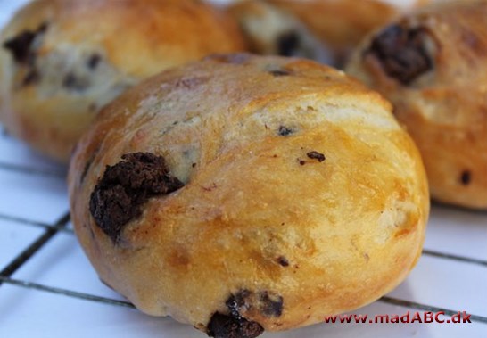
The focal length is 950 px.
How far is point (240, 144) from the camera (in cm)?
21.9
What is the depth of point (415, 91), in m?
0.280
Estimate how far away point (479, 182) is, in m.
0.277
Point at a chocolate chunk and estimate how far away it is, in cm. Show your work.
Location: (129, 190)
Opposite edges: (95, 221), (163, 159)
Size in the image = sqrt((163 - 95)**2 + (221 - 159)**2) = 92 px
Physical size ~ 2.1 cm
Distance = focal length * physical size / size in the image = 950 * 2.1 / 92 = 21.7 cm
